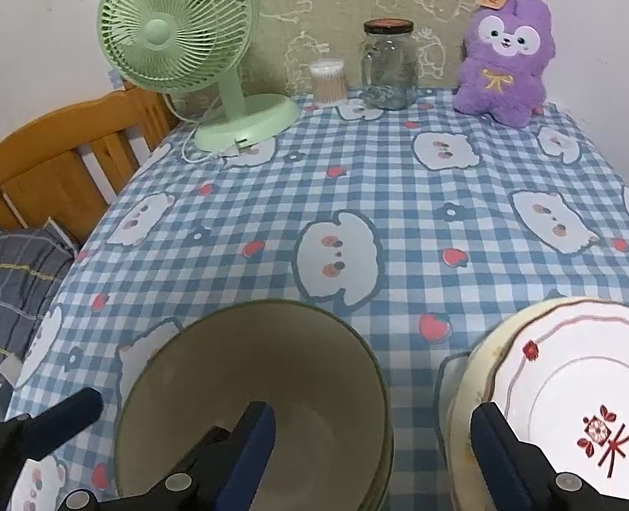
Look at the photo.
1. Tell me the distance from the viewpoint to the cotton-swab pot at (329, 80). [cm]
That's 52.3 centimeters.
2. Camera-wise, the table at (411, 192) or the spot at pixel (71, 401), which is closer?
I'd say the spot at pixel (71, 401).
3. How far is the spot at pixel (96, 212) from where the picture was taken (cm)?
Its depth is about 86.2 centimeters.
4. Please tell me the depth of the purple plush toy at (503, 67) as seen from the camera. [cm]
Looks like 42.1 centimeters.
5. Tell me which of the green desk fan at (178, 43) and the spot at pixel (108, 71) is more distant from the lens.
Farther: the spot at pixel (108, 71)
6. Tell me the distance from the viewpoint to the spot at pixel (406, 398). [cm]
Close to 22.4 centimeters.
